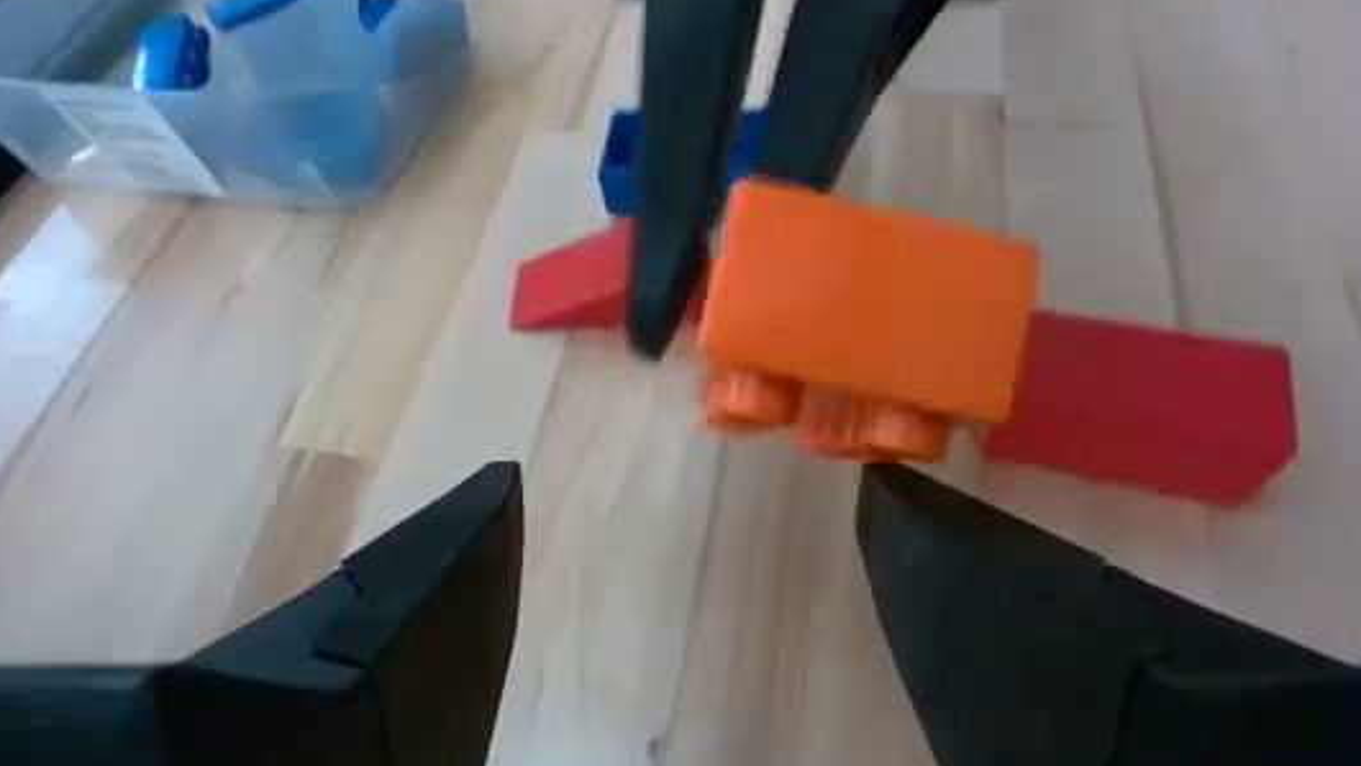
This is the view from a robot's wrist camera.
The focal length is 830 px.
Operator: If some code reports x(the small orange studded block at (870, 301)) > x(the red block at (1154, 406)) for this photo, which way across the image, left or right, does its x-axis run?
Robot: Left
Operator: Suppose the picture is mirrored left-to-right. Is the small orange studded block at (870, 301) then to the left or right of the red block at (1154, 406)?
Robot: Right
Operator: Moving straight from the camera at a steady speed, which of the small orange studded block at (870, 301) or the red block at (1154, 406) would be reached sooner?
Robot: The small orange studded block
